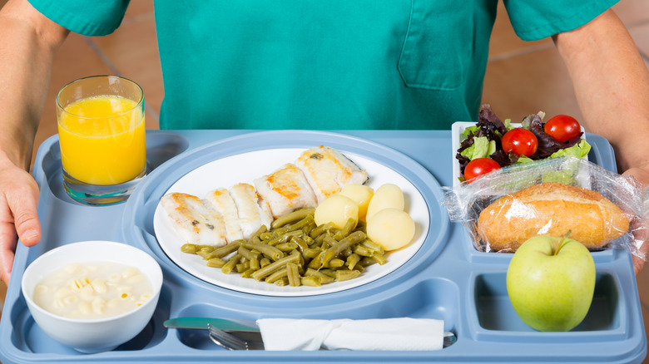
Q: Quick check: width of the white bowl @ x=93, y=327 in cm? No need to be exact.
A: 10 cm wide.
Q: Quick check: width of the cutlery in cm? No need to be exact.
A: 2 cm wide.
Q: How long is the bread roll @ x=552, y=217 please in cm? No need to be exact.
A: 12 cm.
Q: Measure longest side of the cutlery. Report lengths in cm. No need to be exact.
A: It's 22 cm long.
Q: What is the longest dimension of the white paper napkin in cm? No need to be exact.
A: Roughly 13 cm at its longest.
